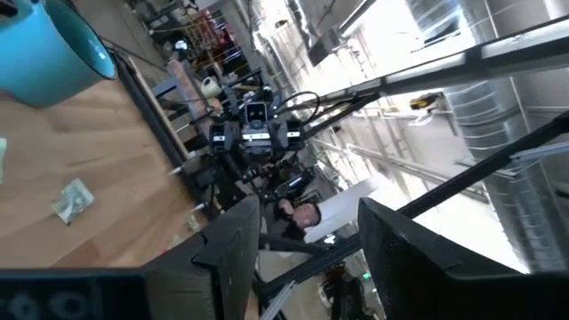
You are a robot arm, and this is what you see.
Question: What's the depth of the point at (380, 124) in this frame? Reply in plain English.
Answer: Close to 4.12 m.

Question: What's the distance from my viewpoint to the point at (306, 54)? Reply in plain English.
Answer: It's roughly 4.47 m from the lens.

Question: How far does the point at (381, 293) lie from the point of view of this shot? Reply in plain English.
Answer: About 0.09 m.

